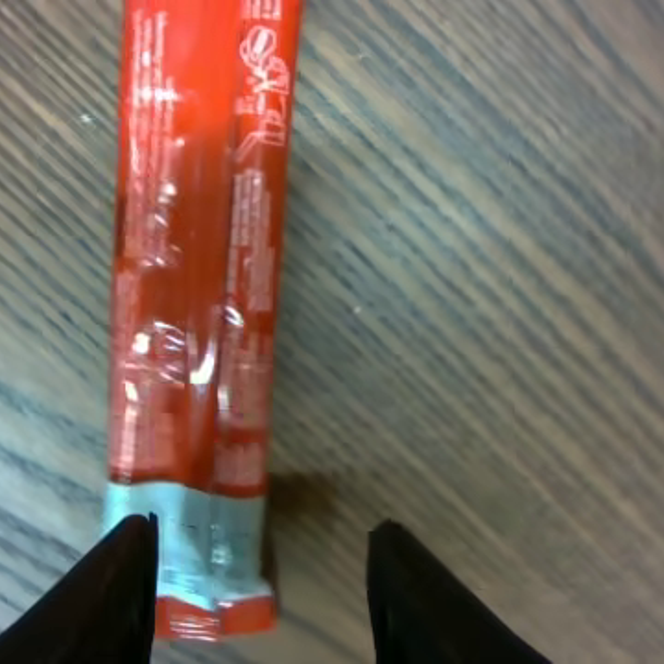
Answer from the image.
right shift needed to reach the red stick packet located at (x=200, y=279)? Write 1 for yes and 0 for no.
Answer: 0
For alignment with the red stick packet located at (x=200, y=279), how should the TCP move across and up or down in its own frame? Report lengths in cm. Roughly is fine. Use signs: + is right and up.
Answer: (-1, 4)
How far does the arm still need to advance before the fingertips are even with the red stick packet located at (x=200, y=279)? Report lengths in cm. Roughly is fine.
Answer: 3
